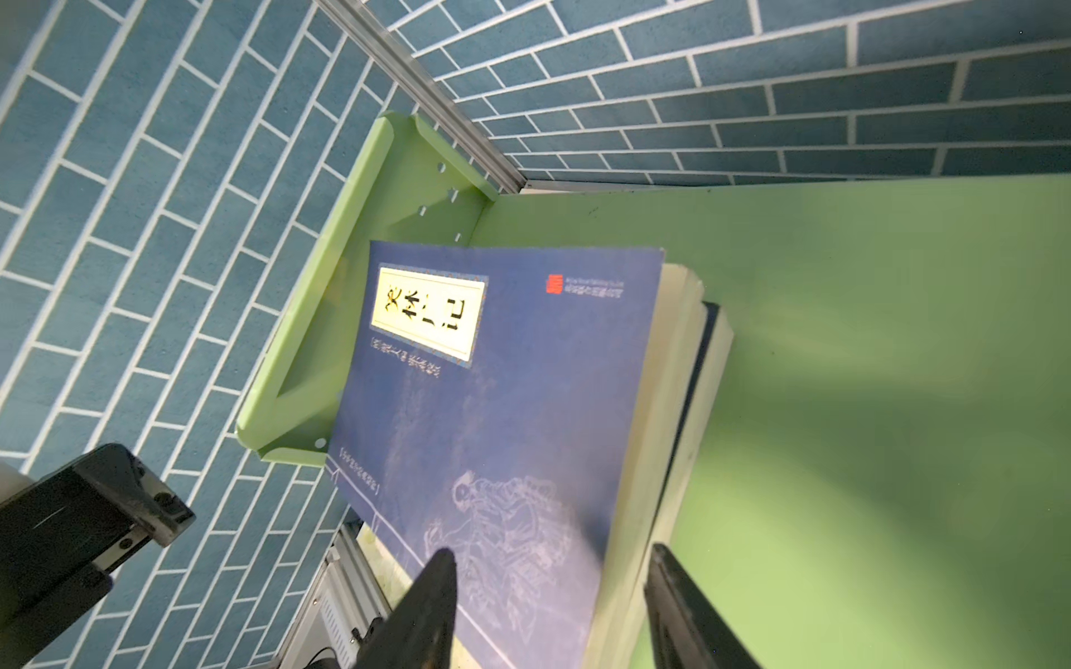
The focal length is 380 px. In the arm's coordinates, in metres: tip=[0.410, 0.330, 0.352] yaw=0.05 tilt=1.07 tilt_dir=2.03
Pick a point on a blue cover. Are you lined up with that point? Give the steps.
Blue cover: pixel (474, 458)
Where the gripper would land if it went straight down: (578, 564)
Error right in the picture ≈ -0.043 m
Error up in the picture ≈ 0.033 m
Picture right, in the arm's axes = (cos(yaw), sin(yaw)) = (cos(0.05), sin(0.05)) = (0.999, 0.050)
Picture up, in the arm's axes = (-sin(yaw), cos(yaw)) = (-0.050, 0.999)
Move = error right · picture right + error up · picture up = -0.043 · (0.999, 0.050) + 0.033 · (-0.050, 0.999) = (-0.045, 0.031) m
New position = tip + move = (0.410, 0.330) + (-0.045, 0.031) = (0.365, 0.361) m
Distance to move = √((-0.045)² + 0.031²) = 0.055 m
Lined up (within 0.02 m)? 0.055 ≥ 0.02, so no
